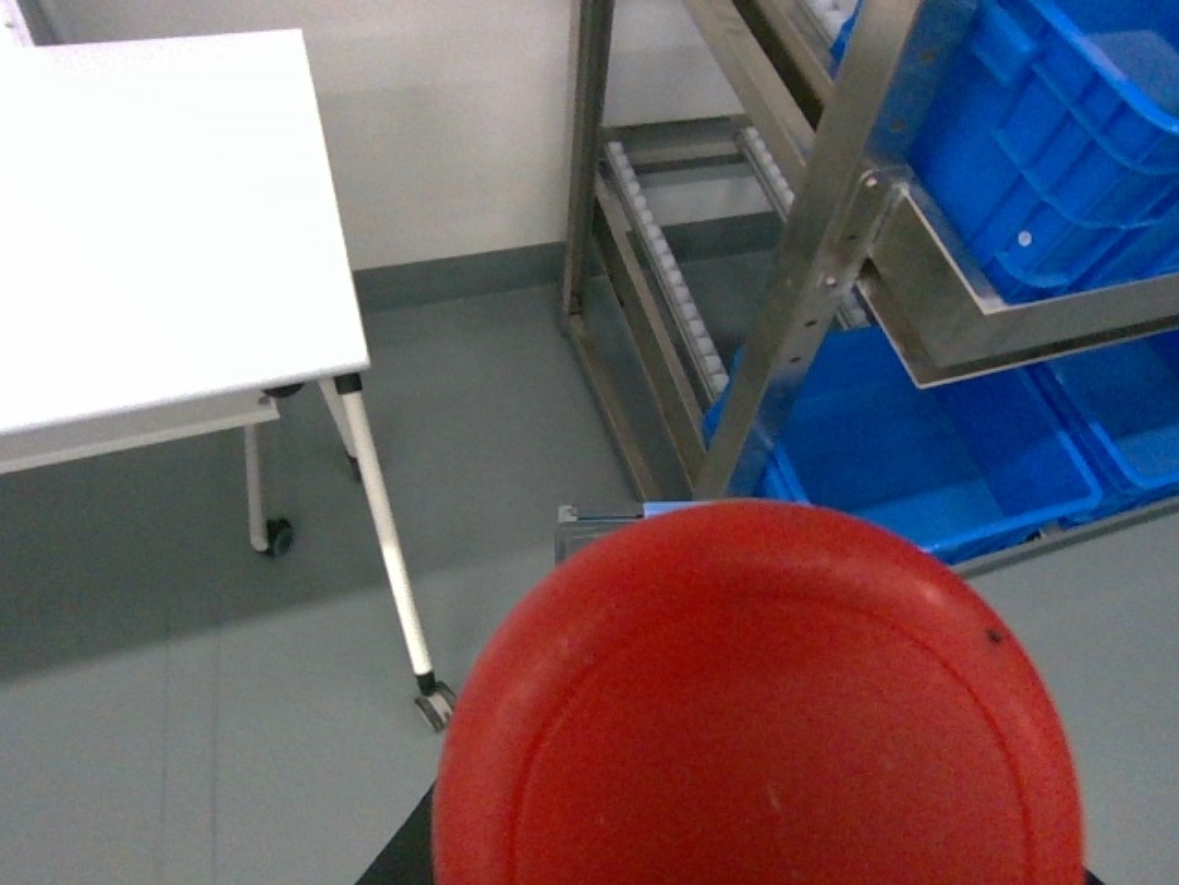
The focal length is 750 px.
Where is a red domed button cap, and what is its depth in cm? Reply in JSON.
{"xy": [759, 708], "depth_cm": 6.6}
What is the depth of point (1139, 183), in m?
0.466
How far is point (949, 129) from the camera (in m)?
0.565
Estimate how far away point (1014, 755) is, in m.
0.066
